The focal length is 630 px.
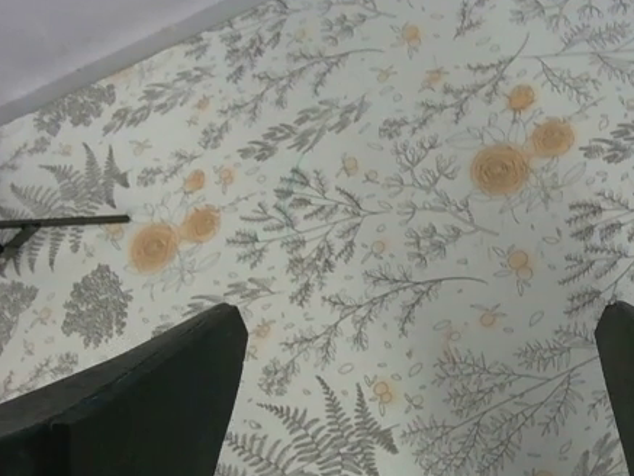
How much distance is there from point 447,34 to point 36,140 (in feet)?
1.196

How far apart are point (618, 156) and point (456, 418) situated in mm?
195

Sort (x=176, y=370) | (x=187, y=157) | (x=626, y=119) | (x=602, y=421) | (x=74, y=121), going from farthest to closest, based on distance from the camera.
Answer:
(x=74, y=121) → (x=187, y=157) → (x=626, y=119) → (x=602, y=421) → (x=176, y=370)

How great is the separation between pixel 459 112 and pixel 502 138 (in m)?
0.039

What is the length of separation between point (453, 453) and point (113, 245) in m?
0.302

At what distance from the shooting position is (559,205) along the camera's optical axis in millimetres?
382

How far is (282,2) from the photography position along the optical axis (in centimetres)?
53.8

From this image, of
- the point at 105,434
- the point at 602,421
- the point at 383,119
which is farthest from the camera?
the point at 383,119

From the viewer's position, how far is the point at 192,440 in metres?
0.124

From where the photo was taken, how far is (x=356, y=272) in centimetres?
42.2

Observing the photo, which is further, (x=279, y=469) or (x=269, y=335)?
(x=269, y=335)

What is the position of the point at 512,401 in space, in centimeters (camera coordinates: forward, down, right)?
(35.3, 9.6, 11.5)

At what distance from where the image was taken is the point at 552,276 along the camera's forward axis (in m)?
0.369

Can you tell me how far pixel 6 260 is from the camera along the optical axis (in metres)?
0.542

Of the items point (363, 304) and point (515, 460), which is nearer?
point (515, 460)

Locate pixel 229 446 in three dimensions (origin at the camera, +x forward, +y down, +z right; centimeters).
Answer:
(41.3, 13.3, -5.3)

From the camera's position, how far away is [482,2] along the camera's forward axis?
0.461 meters

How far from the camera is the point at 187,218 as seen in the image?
0.493m

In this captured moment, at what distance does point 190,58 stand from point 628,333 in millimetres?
495

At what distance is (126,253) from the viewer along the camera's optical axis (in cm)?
50.3

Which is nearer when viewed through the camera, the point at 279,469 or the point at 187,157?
the point at 279,469

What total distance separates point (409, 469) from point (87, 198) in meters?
0.337

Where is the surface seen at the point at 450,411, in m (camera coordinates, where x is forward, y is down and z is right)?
(0.365, 0.103, 0.080)
